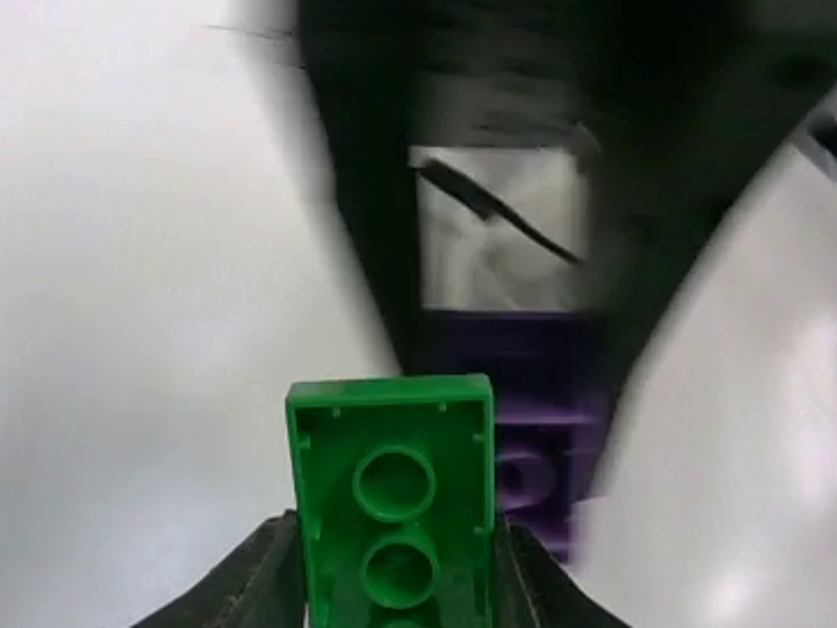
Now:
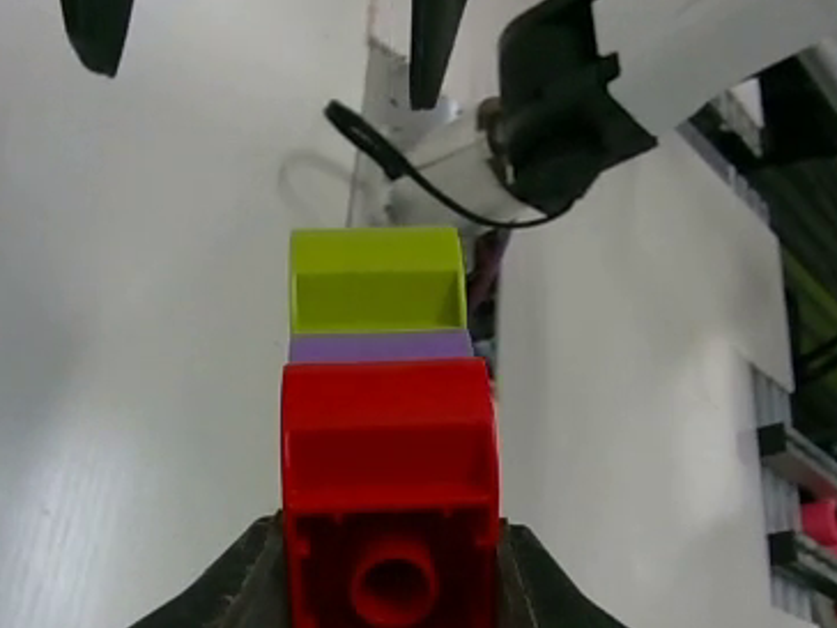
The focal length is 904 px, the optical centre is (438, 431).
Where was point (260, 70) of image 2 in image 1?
hidden
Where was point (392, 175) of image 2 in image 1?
[482, 216]
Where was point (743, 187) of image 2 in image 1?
out of view
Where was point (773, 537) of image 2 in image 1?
out of view
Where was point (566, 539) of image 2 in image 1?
[683, 574]
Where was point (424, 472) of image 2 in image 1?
moved
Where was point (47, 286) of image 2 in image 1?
[150, 374]
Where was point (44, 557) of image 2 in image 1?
out of view
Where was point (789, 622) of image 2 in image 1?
out of view
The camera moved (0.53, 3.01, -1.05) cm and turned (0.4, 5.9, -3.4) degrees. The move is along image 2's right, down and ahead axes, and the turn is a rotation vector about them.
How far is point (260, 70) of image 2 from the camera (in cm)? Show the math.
Match in image 1: hidden, so can't triangulate
Depth by eye ≈ 49.0 cm
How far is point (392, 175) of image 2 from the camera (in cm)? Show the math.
Match in image 1: (482, 216)
Lens distortion: small
Without the rotation = (482, 216) rotated by (-0.4, -5.9, 3.4) degrees = (401, 223)
Disparity in y = 223 − 175 = 48 px
Pixels from centre = 223 − 431 = -208 px
Depth = (focal length × move down − pixels from centre × move ahead) ÷ disparity = (904 × 3.01 − (-208) × (-1.05)) ÷ 48 = (2721.04 − 218.4) ÷ 48 = 2502.64 ÷ 48 = 52.1 cm
